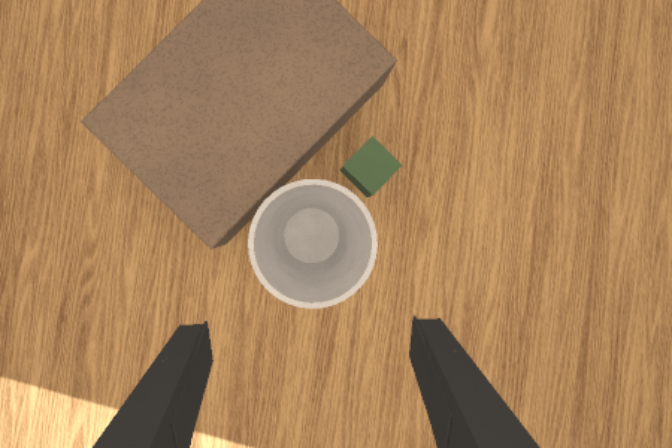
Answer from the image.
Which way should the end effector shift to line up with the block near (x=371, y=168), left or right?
Right

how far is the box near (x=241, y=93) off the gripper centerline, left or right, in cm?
Left 4.2 cm

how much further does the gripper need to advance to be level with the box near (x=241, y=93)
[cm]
17.1 cm

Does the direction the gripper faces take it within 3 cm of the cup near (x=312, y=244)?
No

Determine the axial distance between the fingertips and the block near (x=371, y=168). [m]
0.172 m

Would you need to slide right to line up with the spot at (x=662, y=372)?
Yes

